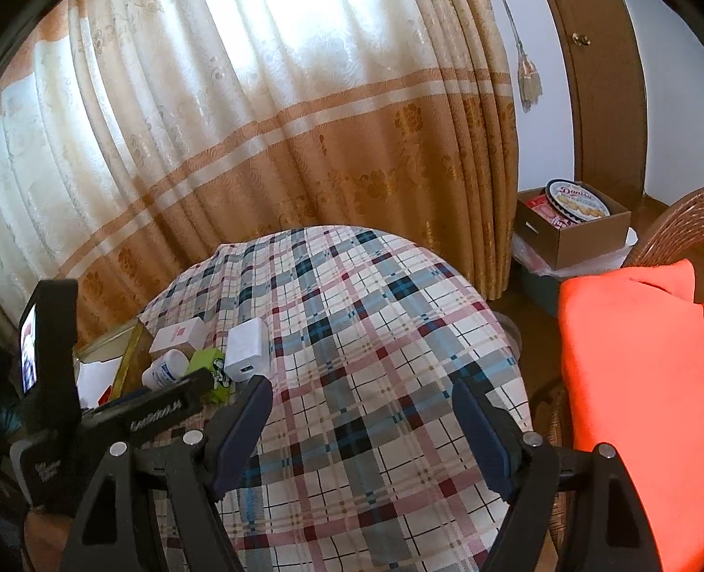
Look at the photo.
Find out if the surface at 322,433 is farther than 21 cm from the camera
no
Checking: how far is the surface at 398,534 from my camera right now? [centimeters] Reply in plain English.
From the lens, the surface at 398,534 is about 10.1 cm away.
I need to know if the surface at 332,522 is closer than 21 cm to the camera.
yes
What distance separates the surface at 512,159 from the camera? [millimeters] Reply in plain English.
The surface at 512,159 has a depth from the camera of 622 mm.
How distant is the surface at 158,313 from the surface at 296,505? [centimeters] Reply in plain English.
As the crow flies, the surface at 296,505 to the surface at 158,313 is 37.7 cm.
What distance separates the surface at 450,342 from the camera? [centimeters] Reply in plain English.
Seen from the camera, the surface at 450,342 lies at a depth of 18.5 cm.
